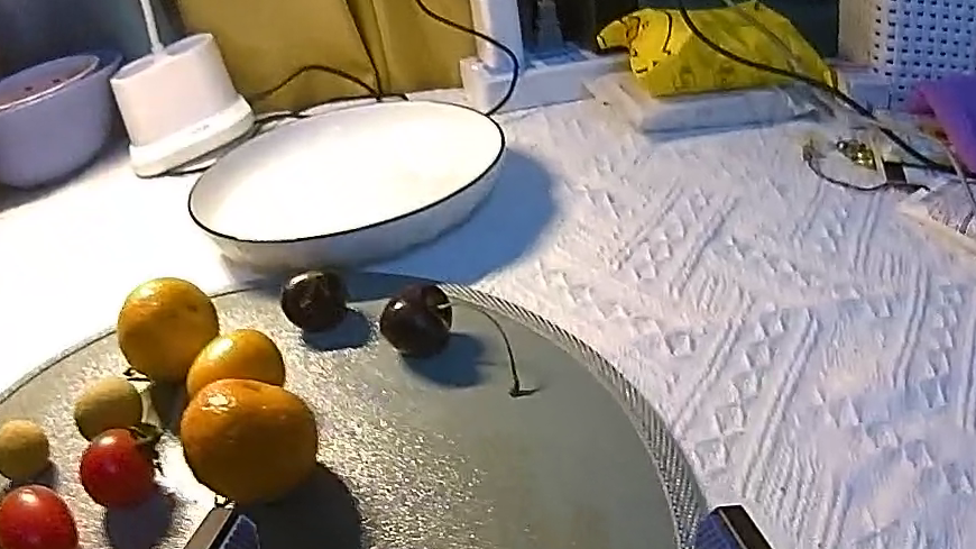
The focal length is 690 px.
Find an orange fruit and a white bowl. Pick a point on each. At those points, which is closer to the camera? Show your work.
Orange fruit: at (246, 432), depth ≈ 19.3 cm
White bowl: at (351, 183), depth ≈ 40.0 cm
Comparison: 19.3 < 40.0
Closer: orange fruit
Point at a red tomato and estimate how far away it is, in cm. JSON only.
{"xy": [34, 533], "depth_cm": 18.1}
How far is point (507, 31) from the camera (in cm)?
47.3
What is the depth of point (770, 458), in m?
0.21
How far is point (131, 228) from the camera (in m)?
0.40
